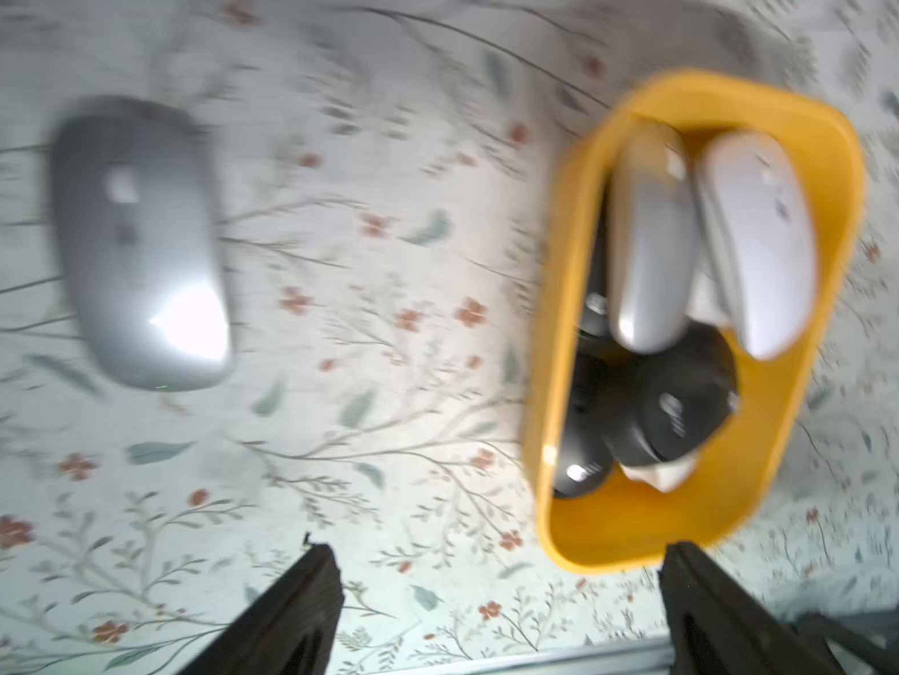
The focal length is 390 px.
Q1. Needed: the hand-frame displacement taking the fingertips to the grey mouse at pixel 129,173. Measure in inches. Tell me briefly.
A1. Should be 5.6 inches left, 3.0 inches up and 3.9 inches forward.

